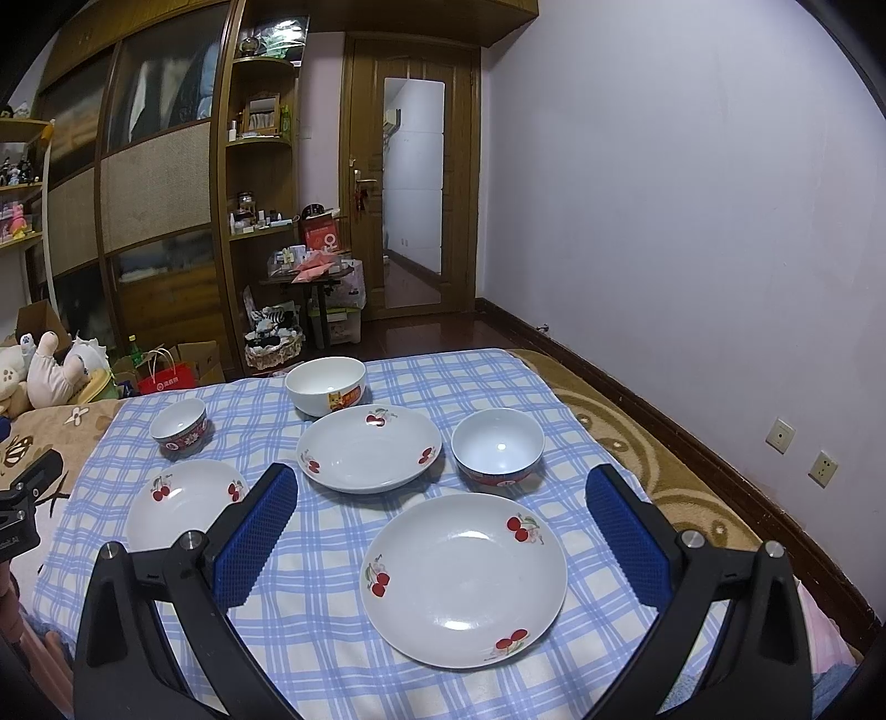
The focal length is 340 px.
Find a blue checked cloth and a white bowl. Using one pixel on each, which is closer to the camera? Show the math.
Blue checked cloth: at (303, 621), depth ~ 23.1 cm
White bowl: at (496, 443), depth ~ 44.4 cm
Compare the depths: 23.1 < 44.4
Closer to the camera: blue checked cloth
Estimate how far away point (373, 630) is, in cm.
23.1
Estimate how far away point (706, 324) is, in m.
0.886
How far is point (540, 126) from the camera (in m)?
1.437
